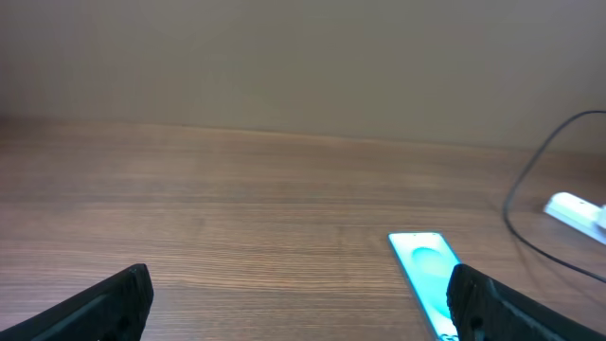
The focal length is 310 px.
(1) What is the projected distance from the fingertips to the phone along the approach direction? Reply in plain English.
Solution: Looking down the gripper's axis, the fingertips are behind the phone by 191 mm.
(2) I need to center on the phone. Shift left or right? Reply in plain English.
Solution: To line up with the phone, the gripper must shift right.
